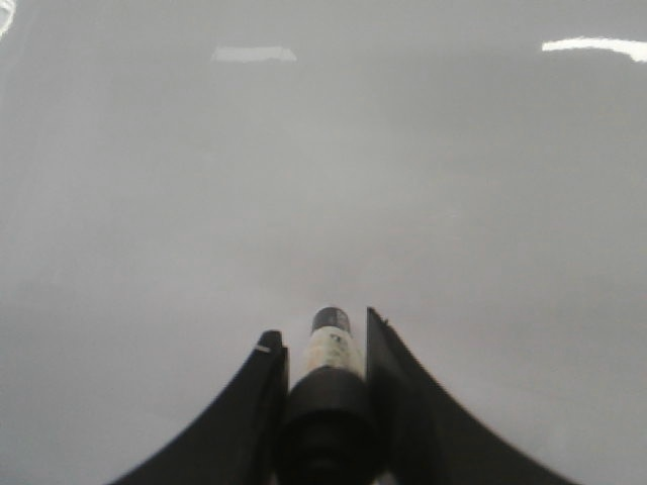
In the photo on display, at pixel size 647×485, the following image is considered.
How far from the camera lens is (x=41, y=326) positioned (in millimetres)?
321

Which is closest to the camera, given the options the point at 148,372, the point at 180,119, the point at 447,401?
the point at 447,401

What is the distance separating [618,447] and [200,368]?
19.6cm

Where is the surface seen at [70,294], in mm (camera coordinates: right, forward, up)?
(-151, 304, -39)

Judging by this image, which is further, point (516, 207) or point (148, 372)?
point (148, 372)

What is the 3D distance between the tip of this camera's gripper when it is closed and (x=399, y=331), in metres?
0.11

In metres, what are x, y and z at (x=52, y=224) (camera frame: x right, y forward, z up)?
(-0.159, 0.299, 0.004)

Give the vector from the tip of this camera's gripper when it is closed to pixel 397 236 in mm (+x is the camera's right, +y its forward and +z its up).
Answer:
(29, 91, 29)

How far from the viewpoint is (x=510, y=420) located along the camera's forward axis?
0.20 metres

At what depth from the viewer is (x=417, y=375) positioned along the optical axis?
0.09 m

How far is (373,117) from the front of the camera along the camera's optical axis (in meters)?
0.20

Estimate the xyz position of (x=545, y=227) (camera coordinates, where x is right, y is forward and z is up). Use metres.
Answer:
(0.082, 0.182, 0.001)

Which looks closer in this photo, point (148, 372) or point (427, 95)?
point (427, 95)

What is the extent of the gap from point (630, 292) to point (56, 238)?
0.29m

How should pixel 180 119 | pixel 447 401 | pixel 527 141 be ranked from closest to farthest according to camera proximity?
pixel 447 401, pixel 527 141, pixel 180 119

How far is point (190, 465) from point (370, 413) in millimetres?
30

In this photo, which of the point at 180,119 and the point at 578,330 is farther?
the point at 180,119

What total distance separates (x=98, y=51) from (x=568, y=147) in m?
0.22

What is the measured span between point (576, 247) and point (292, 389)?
134mm

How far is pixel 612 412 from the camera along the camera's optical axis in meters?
0.19

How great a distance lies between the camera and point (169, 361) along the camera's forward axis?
280 millimetres

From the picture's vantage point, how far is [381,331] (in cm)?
11.3

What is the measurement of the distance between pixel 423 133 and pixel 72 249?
21.7 cm

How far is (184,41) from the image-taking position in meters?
0.23

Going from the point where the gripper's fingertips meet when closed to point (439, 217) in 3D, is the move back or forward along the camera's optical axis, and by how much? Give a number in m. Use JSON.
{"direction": "forward", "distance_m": 0.082}

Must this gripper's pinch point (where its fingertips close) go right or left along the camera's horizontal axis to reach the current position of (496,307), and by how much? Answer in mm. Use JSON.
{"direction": "right", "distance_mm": 66}

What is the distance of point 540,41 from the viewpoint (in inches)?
6.74
